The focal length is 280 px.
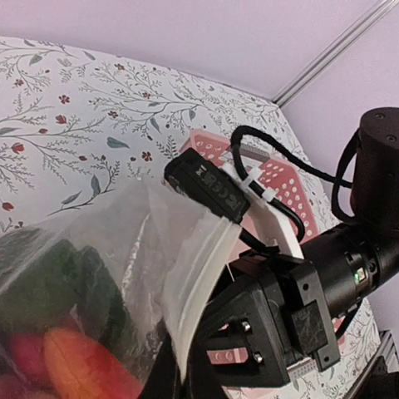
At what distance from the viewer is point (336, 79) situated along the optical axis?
68.8cm

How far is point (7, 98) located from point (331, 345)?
1.334ft

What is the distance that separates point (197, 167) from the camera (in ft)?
0.512

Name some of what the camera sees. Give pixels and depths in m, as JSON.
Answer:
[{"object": "stiffer white zip strip", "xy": [196, 274], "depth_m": 0.087}]

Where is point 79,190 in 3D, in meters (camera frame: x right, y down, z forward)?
(-0.133, -0.010, 0.298)

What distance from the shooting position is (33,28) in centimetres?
34.9

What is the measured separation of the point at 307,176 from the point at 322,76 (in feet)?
1.051

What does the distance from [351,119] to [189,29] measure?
0.479 m

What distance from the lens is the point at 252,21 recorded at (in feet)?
1.679

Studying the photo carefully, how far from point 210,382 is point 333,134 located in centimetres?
78.1

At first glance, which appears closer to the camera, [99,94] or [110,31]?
[99,94]

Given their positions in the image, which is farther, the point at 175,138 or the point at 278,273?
the point at 175,138

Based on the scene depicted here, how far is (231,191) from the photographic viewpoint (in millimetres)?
156

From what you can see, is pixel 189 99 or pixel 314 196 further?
pixel 314 196

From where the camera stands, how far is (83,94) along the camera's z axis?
0.366m

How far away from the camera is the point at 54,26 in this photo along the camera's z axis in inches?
14.31

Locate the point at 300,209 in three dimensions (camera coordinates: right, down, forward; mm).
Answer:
(157, 16, 424)

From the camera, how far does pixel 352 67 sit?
2.110 ft
